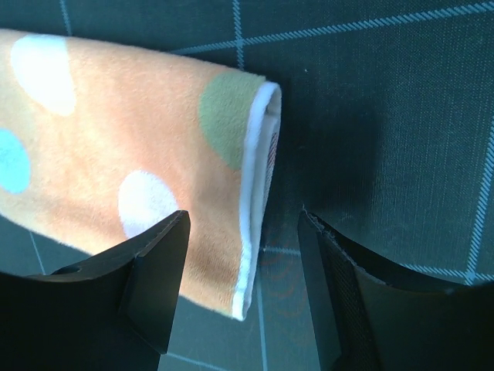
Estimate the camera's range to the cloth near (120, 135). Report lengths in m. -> approximately 0.164 metres
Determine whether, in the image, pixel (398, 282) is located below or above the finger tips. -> below
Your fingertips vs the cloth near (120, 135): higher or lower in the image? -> lower
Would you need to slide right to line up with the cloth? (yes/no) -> no
